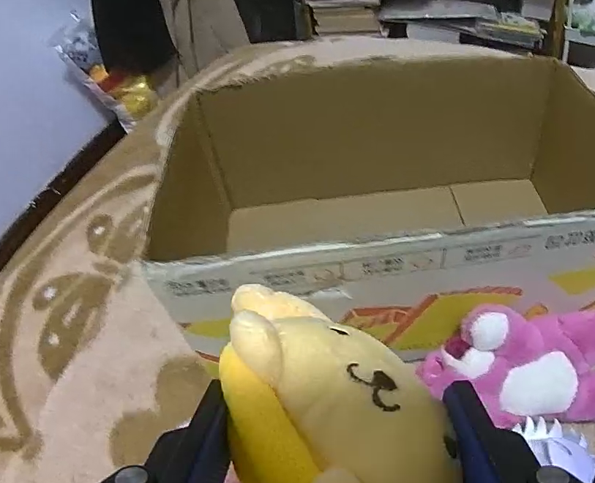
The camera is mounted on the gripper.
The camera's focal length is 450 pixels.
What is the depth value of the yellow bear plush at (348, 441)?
8.8 centimeters

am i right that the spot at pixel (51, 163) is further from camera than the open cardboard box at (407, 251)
Yes

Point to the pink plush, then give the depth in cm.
(531, 375), 18.9 centimeters

